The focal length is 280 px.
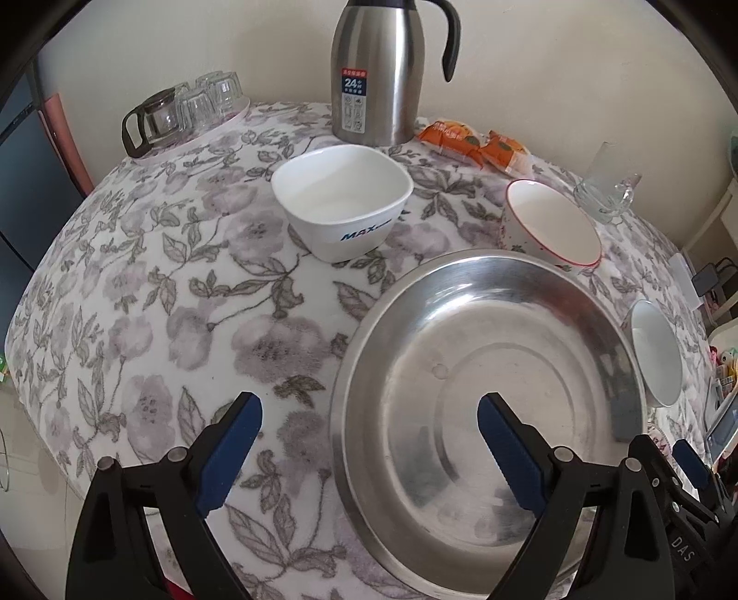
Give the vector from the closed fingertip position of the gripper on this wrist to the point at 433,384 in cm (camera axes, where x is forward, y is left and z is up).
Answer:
(4.5, -4.3, -0.8)

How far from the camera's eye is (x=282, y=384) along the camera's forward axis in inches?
7.75

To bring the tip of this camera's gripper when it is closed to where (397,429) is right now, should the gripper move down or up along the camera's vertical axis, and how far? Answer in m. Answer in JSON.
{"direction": "down", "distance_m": 0.033}

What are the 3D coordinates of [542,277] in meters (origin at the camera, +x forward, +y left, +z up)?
(0.186, -0.134, 0.031)

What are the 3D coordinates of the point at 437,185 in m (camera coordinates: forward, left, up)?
(0.299, -0.082, 0.154)

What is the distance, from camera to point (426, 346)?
18.6 centimetres

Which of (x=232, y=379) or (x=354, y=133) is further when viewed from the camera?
(x=354, y=133)

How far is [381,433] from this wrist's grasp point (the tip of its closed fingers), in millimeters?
45

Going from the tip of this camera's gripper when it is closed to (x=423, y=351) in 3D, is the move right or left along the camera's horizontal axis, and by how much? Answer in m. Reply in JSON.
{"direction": "right", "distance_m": 0.037}

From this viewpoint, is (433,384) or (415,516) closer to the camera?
(415,516)

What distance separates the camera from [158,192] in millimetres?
302

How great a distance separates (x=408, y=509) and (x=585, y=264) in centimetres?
23.4

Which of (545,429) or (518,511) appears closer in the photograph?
(518,511)

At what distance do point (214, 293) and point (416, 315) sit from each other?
17.8cm

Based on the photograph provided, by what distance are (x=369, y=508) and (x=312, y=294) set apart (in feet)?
0.554

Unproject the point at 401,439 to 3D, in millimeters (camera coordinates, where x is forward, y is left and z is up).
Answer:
(159, -20, -73)

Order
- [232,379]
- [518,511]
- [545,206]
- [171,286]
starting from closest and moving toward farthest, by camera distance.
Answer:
[518,511]
[232,379]
[171,286]
[545,206]

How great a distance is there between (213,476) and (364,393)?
0.100 meters

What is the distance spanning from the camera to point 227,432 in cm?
8.1

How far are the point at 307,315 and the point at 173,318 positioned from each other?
130 mm

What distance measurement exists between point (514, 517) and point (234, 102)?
27.31 inches

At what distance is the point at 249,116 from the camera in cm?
41.0

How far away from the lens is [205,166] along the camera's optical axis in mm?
327

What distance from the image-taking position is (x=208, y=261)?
0.801ft

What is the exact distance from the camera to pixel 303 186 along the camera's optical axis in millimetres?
251

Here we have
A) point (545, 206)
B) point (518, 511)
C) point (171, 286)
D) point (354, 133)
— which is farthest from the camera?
point (354, 133)

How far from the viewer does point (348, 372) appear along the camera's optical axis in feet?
0.478
